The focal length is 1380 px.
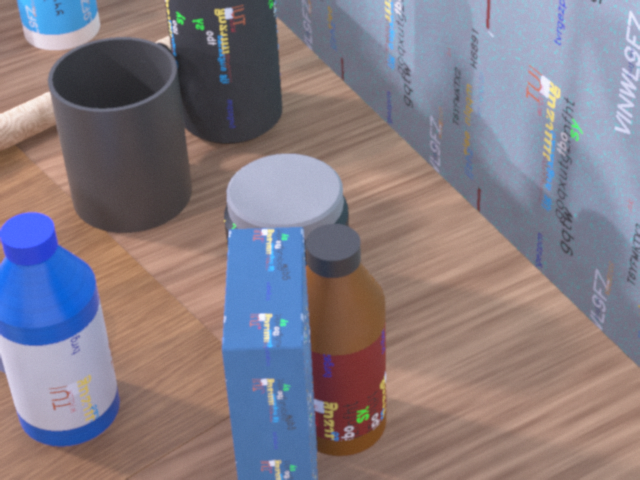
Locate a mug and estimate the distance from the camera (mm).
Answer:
(126, 144), 937 mm

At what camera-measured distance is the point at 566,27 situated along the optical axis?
0.986 metres

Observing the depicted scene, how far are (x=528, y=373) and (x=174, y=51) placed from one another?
14.18 inches

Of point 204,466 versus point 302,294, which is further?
point 204,466

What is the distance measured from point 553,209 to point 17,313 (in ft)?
1.580

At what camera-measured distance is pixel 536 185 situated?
1.104 metres

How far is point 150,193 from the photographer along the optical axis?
97.0cm

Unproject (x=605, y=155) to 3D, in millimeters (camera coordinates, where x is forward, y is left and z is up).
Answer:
(1001, -207, 61)

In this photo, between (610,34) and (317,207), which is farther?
(610,34)

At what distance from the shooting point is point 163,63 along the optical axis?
38.41 inches

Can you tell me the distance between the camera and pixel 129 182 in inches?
37.72

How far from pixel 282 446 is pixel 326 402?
0.109m

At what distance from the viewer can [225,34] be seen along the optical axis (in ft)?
3.245

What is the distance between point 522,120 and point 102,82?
329 mm

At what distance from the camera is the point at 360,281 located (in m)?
0.762

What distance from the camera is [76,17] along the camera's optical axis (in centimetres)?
115.4

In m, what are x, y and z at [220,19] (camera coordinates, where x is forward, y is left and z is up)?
(0.980, 0.071, 0.156)

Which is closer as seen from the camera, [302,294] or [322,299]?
[302,294]

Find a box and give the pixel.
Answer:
[269, 355]
